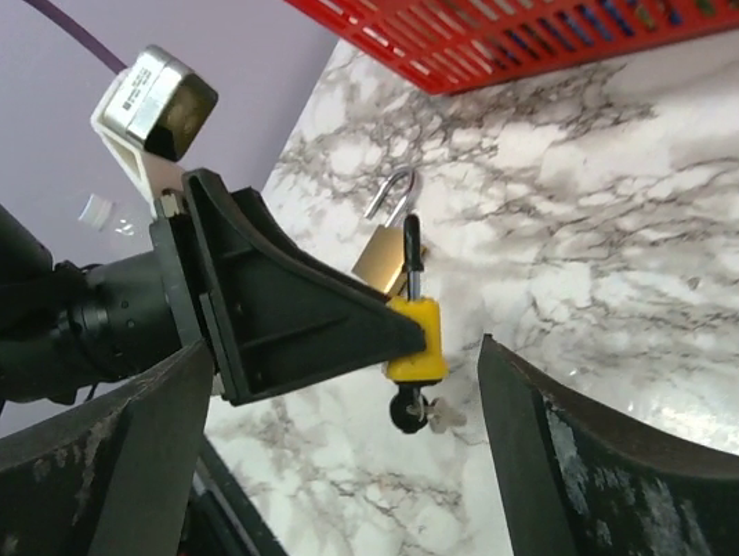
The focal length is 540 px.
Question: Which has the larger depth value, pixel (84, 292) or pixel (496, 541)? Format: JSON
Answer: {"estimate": "pixel (496, 541)"}

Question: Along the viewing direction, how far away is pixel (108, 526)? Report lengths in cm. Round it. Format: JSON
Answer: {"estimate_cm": 9}

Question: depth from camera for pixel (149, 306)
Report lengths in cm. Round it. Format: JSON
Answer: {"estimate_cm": 24}

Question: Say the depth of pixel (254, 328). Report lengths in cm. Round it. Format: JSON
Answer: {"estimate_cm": 23}

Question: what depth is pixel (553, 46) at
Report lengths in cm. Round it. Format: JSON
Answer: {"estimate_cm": 38}

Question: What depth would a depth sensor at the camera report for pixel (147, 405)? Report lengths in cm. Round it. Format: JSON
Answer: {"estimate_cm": 11}

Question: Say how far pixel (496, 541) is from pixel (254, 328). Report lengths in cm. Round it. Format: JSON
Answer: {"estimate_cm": 18}

